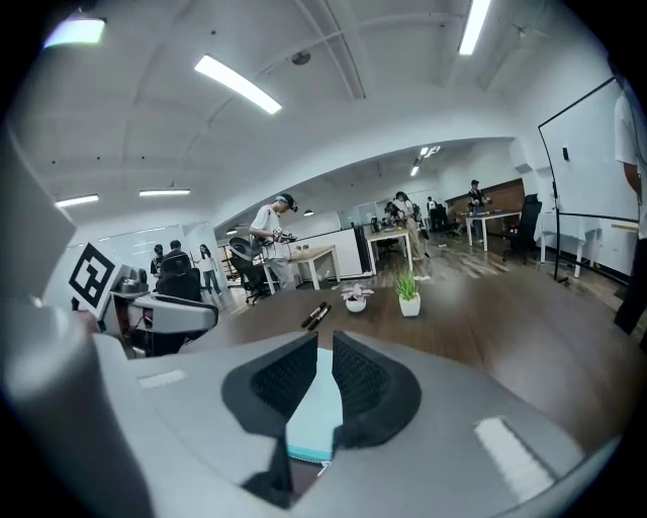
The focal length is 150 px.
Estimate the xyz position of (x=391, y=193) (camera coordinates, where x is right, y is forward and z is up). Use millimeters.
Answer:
(2099, 4490, 2020)

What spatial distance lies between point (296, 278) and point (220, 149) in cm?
358.6

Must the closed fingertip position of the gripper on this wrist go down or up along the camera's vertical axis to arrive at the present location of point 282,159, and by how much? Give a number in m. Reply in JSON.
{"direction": "up", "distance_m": 2.159}

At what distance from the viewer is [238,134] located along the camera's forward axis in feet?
8.21

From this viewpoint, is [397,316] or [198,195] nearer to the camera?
[397,316]

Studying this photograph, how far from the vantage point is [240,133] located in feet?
8.18

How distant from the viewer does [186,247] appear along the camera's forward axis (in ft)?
12.07

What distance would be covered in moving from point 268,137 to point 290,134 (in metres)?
0.62

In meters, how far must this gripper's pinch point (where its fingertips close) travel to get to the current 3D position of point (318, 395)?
0.18

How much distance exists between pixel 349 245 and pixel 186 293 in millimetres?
2471

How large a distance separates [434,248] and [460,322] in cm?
409.9

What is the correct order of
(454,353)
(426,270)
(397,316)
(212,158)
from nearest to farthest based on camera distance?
(454,353) < (397,316) < (426,270) < (212,158)

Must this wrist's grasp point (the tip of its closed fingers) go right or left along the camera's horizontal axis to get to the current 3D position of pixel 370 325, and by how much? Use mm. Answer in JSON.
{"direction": "right", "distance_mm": 124}

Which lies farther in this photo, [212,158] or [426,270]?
[212,158]

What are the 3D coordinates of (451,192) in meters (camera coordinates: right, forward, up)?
(4.034, 3.903, 2.061)

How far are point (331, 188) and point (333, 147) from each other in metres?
2.56

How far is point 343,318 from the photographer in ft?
1.46

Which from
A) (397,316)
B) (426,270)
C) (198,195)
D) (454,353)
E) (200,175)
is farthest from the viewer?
(198,195)

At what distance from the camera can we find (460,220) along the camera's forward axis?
3.92 meters

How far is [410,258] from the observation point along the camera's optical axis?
2.51 metres

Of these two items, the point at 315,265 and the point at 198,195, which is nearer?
the point at 315,265

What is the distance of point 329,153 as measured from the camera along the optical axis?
2.53m

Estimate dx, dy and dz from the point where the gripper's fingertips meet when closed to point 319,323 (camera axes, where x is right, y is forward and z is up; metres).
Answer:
(-0.013, 0.337, -0.151)

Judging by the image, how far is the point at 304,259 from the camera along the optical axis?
6.853 ft

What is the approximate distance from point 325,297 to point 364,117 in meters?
3.11

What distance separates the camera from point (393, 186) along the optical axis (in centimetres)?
441.5

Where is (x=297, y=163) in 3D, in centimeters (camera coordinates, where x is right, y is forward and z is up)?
(-58.9, 280.9, 190.4)
